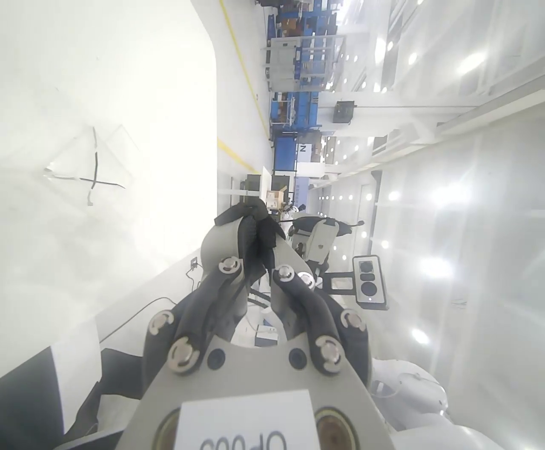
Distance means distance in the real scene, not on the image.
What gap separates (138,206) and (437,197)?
5.657 metres

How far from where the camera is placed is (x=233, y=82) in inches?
100.59

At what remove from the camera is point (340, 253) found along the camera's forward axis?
21.639 feet

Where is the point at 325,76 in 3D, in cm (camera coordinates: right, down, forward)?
(155.8, -359.5, 465.6)

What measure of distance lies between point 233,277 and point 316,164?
22.435 feet

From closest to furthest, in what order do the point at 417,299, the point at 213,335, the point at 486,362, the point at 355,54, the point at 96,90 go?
1. the point at 213,335
2. the point at 96,90
3. the point at 486,362
4. the point at 417,299
5. the point at 355,54

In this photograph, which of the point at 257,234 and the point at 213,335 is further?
the point at 257,234

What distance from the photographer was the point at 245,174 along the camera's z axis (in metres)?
3.480

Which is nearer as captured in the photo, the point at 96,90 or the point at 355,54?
the point at 96,90

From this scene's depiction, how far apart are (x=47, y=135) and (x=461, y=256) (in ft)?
17.717

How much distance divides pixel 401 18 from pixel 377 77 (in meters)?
1.148

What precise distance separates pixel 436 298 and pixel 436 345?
3.073ft

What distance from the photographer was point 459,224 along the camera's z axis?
12.310 ft

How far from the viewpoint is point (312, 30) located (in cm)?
426.6

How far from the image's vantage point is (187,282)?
74.67 inches

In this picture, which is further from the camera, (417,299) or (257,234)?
(417,299)

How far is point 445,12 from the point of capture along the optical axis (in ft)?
12.315

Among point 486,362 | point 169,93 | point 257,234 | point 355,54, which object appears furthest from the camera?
point 355,54

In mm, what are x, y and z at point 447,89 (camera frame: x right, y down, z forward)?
(3822, -2768, 3912)

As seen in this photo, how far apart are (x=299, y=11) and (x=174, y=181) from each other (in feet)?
19.569

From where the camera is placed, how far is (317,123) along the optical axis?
5.250 m

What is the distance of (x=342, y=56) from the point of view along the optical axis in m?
4.704

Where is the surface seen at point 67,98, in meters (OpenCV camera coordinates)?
(-0.221, -0.142, 0.215)
